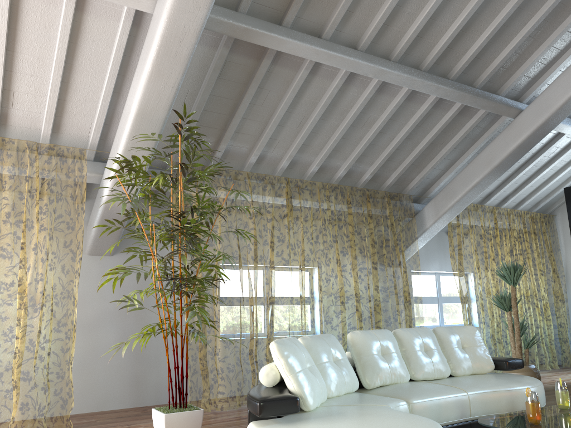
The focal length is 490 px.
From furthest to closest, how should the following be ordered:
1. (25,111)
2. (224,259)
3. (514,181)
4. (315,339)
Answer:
1. (514,181)
2. (25,111)
3. (224,259)
4. (315,339)

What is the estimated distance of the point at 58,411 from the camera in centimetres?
990

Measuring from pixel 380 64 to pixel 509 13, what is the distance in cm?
140

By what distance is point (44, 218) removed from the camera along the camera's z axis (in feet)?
35.0

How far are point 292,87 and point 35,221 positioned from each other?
25.9 feet

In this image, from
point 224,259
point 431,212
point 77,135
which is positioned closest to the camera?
point 224,259

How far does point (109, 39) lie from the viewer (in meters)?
4.11

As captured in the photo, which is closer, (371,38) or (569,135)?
(371,38)

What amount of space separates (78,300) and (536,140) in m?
5.55

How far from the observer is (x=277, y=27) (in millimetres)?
4281

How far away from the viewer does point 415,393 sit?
336cm

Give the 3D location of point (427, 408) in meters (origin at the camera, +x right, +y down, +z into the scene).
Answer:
(0.94, 1.29, 3.27)

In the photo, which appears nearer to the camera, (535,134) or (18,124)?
(18,124)

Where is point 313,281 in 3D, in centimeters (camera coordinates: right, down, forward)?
(59, 146, 1066)

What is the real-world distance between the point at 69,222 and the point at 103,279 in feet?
20.1

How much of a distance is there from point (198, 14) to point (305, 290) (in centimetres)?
800

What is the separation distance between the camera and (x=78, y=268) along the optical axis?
10.0 meters

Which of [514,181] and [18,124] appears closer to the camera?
[18,124]

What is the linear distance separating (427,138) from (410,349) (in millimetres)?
3133

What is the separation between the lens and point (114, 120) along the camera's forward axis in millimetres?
4787

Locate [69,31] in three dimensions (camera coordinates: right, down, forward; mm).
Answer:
(-1702, -1439, 3896)

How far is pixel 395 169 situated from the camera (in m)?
6.63

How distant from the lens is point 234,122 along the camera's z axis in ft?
16.8
